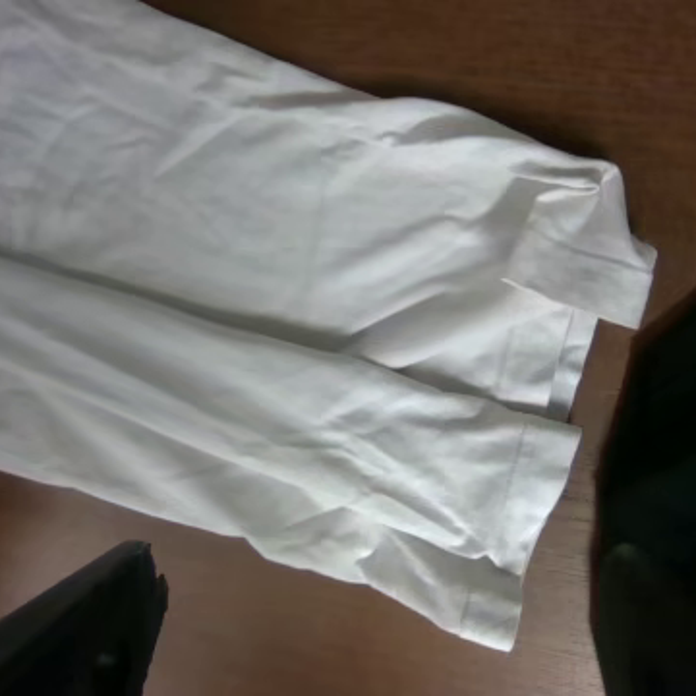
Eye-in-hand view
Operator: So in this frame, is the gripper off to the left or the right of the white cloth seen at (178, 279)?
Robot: Right.
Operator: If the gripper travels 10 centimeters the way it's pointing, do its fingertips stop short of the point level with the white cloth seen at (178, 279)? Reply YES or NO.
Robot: YES.
